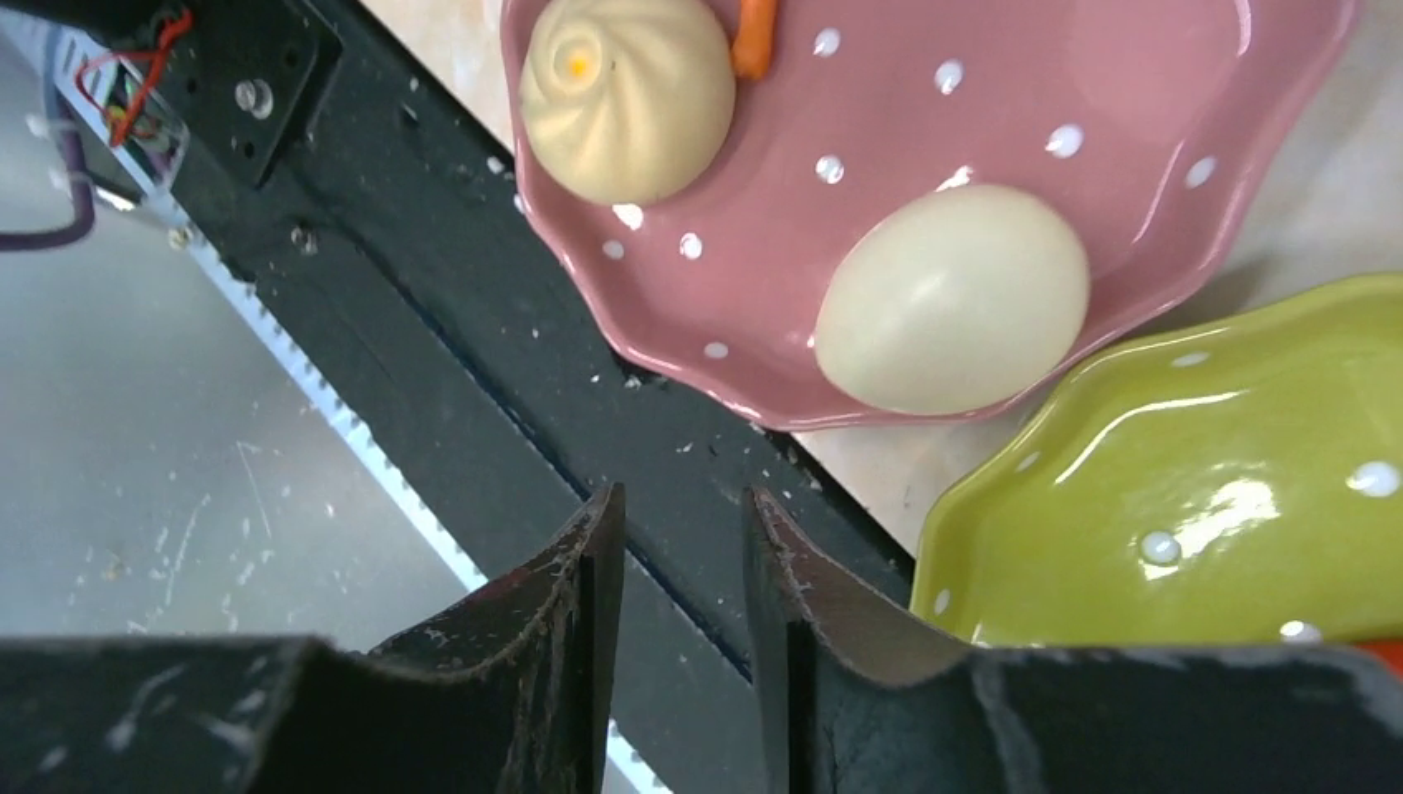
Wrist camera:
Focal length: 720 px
Tell me the distance between the camera and the pink plate. Give it in cm.
~16.8 centimeters
Give your best guess for how wide the egg at pixel (952, 313) is. Give it in cm.
~5.5 centimeters
need distance the pink plate at pixel (1117, 106) to the egg at pixel (952, 313)
Give it in cm.
~7.2 centimeters
Estimate the distance between the camera and the egg at pixel (952, 313). Give it in cm.
~14.8 centimeters
